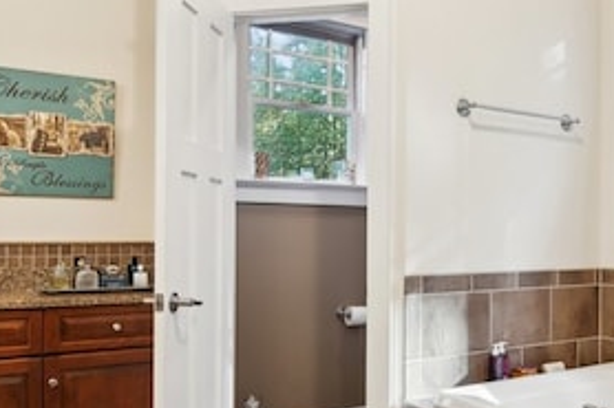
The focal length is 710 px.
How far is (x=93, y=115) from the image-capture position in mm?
3355

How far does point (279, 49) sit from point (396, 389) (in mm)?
2032

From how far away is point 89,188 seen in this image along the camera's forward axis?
10.9 ft

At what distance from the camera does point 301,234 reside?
148 inches

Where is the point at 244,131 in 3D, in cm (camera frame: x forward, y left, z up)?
(370, 29, 35)

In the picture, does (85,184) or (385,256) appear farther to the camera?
(85,184)

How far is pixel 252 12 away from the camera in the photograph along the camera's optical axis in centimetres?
284

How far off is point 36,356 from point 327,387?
5.17 ft

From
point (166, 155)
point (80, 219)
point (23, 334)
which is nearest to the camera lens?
point (166, 155)

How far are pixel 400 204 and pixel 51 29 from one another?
68.3 inches

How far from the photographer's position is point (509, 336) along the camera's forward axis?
2761 mm

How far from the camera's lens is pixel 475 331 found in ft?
8.83

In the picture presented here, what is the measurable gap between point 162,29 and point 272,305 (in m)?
1.72

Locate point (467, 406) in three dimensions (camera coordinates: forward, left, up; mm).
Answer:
(2287, -536, -683)

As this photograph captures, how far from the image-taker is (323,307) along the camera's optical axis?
3.79m

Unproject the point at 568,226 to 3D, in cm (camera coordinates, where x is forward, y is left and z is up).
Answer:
(296, -114, -9)

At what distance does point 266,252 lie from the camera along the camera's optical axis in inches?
144

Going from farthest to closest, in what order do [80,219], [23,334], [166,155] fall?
[80,219]
[23,334]
[166,155]

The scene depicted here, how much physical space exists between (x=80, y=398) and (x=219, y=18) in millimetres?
1484

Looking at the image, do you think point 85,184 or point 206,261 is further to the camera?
point 85,184

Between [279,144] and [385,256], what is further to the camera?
[279,144]

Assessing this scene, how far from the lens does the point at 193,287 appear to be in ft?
8.03

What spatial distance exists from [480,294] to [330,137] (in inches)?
59.3
